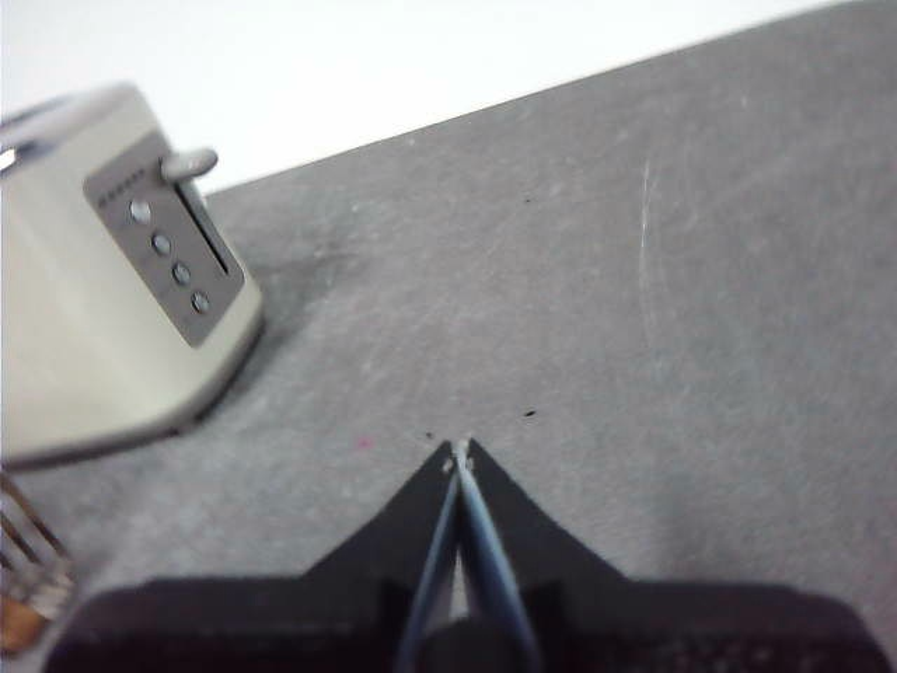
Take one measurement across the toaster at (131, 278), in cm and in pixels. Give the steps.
True span ≈ 21.0 cm
Endpoints: (130, 86), (132, 442)
Span in pixels = √((132 − 130)² + (442 − 86)²) = 356 px
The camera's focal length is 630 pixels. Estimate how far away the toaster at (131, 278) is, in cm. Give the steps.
Distance from the camera = focal length × true span / span in pixels = 630 × 21.0 / 356 = 37.2 cm
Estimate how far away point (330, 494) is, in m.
0.307
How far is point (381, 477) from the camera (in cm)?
30.5
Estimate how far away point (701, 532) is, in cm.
22.9
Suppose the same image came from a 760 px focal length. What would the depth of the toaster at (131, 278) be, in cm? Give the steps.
Distance from the camera = focal length × true span / span in pixels = 760 × 21.0 / 356 = 44.8 cm
